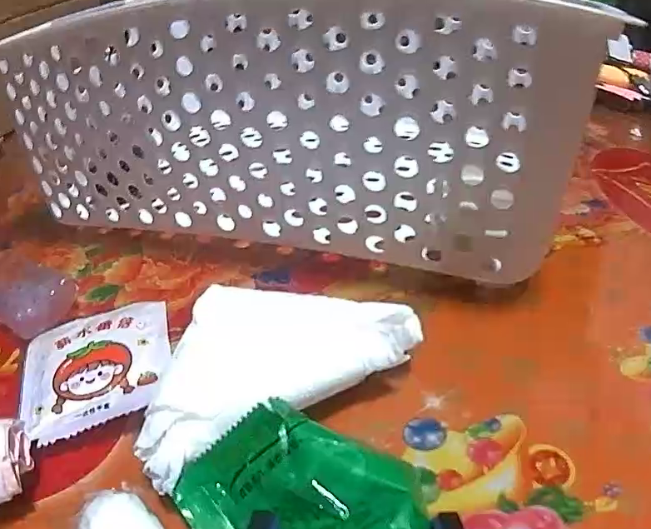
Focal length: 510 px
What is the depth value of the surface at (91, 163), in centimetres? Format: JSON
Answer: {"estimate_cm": 23.2}
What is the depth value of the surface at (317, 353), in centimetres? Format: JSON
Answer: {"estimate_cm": 15.4}
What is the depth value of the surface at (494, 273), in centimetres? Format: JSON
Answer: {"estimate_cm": 19.8}
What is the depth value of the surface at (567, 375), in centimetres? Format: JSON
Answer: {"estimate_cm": 17.1}
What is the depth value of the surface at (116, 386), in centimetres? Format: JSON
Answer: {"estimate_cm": 16.4}
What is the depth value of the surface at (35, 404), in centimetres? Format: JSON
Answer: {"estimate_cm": 16.1}
